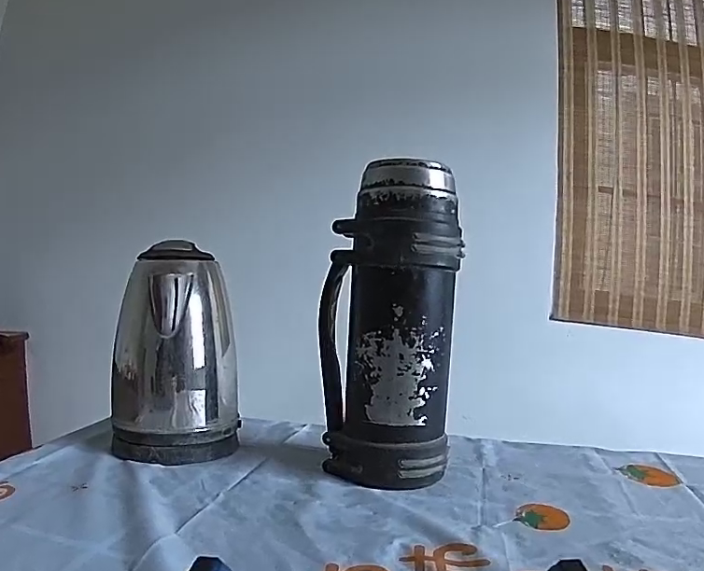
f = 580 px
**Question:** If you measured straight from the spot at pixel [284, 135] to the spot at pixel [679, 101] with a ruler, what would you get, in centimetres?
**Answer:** 137

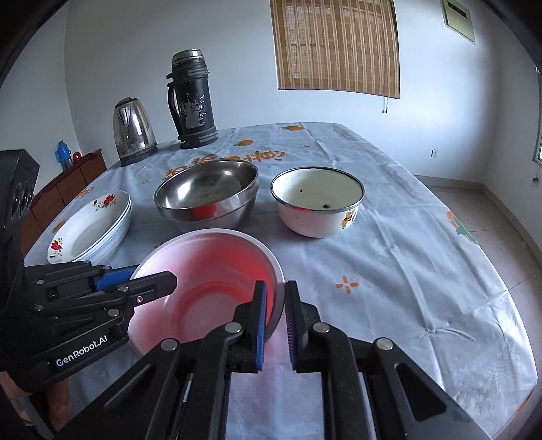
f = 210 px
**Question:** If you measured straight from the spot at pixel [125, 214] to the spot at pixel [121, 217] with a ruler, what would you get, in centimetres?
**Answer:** 1

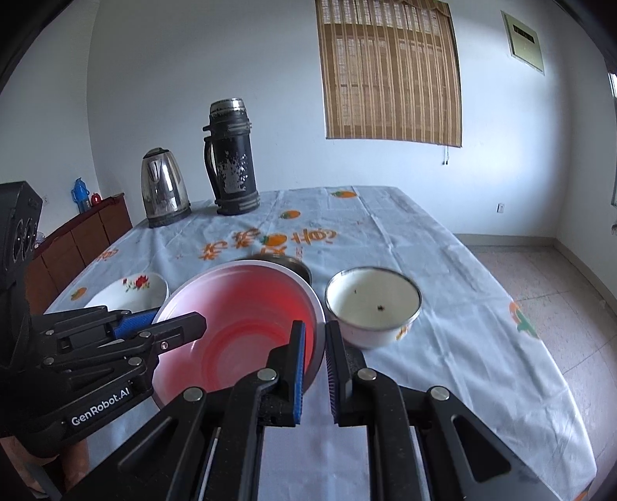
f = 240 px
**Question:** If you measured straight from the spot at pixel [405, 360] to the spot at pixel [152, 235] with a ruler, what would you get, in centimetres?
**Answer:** 69

